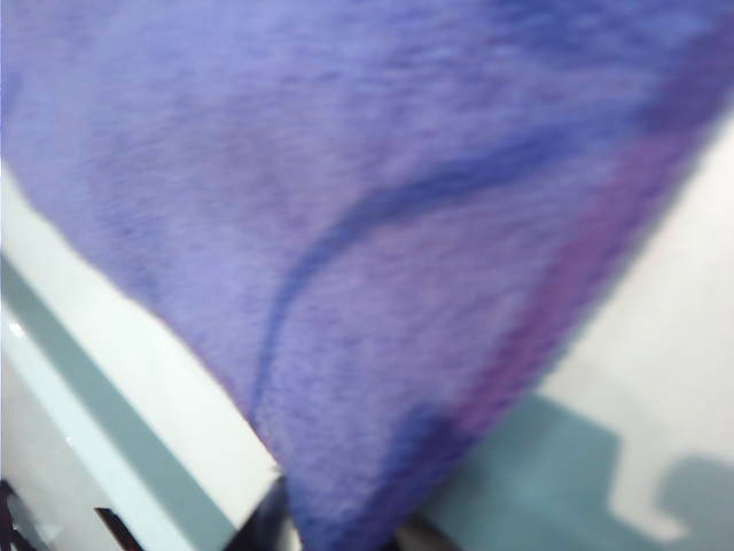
The spot at column 190, row 198 from the cloth @ column 345, row 254, distance?
=> around 1.6 in
What's the distance from my viewpoint to the cloth @ column 345, row 254?
=> around 3.1 in
Camera distance of the spot at column 622, row 247?
=> around 2.1 in
